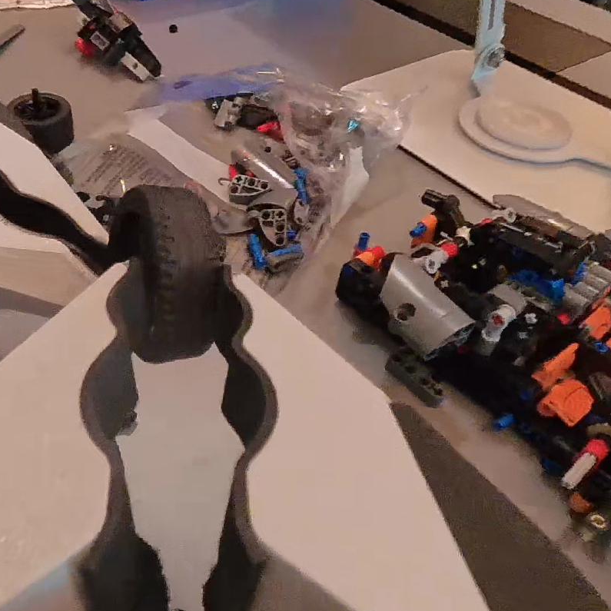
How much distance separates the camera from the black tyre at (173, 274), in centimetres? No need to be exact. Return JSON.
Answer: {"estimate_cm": 13}
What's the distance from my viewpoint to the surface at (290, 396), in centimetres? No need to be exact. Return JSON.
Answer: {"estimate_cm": 9}
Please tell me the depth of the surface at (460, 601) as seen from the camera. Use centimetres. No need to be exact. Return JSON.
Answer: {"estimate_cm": 7}
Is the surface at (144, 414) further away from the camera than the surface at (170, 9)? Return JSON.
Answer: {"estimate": false}
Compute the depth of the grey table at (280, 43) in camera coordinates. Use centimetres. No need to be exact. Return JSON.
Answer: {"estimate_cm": 54}
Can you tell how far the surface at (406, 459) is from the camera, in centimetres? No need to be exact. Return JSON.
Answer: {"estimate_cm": 9}
